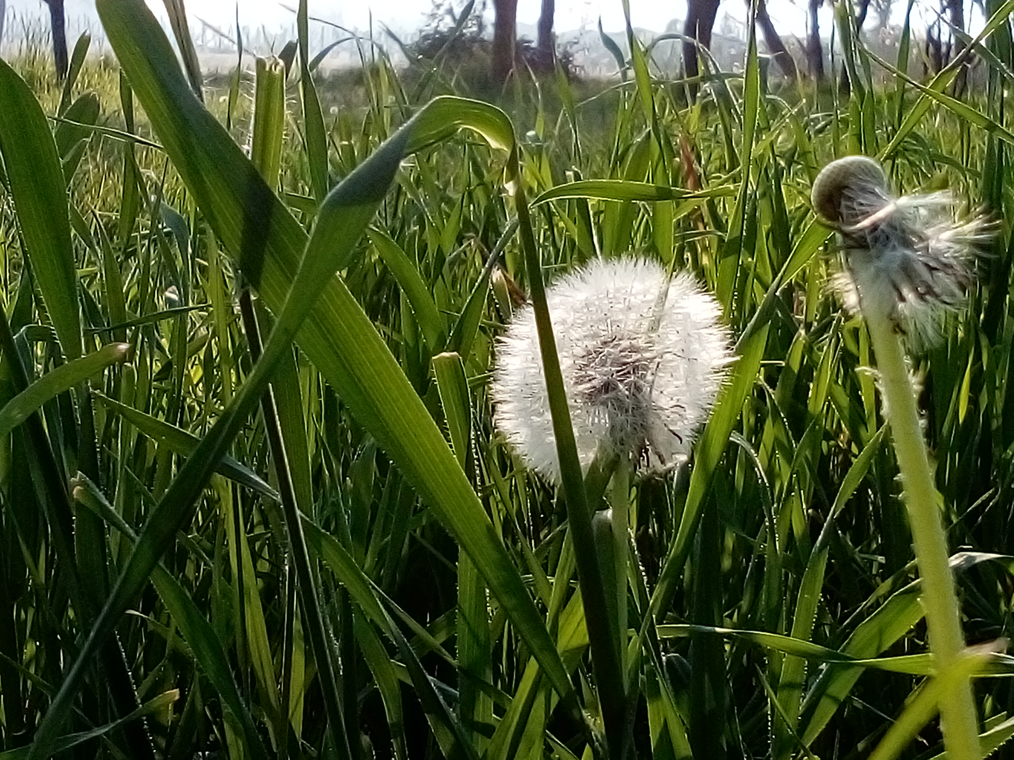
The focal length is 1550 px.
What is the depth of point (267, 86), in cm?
26.1
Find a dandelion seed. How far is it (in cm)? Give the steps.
Pixel: (614, 367)
Edges: (497, 423), (718, 314)
Apparent size = √((718 − 497)² + (423 − 314)²) = 246 px
True size ≈ 5.0 cm
Distance from the camera = focal length × true size ÷ apparent size = 1550 × 5.0 ÷ 246 = 31.5 cm
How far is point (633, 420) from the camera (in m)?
0.30
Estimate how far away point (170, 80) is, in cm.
23.6
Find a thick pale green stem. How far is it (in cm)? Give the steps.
Pixel: (622, 549)
Edges: (622, 456), (623, 689)
Apparent size = √((623 − 622)² + (689 − 456)²) = 233 px
True size ≈ 4.3 cm
Distance from the camera = focal length × true size ÷ apparent size = 1550 × 4.3 ÷ 233 = 28.6 cm
